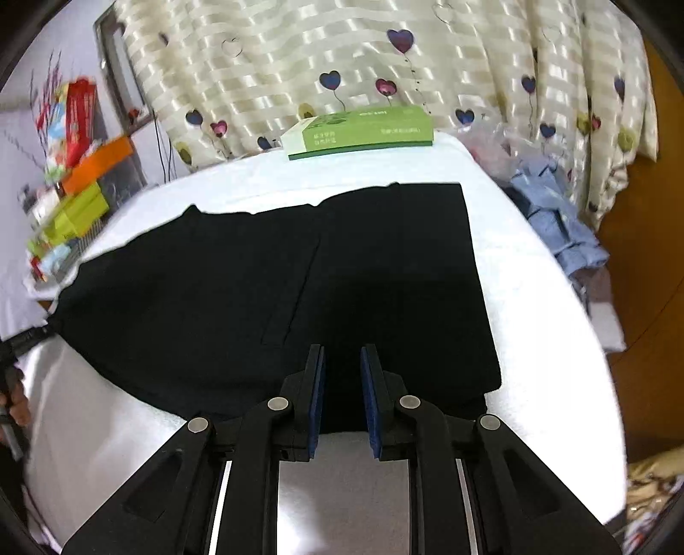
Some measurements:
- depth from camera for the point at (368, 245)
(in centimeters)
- Roughly 16.8 centimeters.
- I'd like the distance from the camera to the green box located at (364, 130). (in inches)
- The green box located at (364, 130) sits about 13.6 inches away.
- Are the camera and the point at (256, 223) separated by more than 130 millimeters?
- yes
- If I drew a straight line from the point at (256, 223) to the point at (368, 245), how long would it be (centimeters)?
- Approximately 11.7 centimeters.
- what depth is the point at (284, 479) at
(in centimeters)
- Somewhere near 10.3 centimeters.
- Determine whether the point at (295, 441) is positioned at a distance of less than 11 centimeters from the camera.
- yes
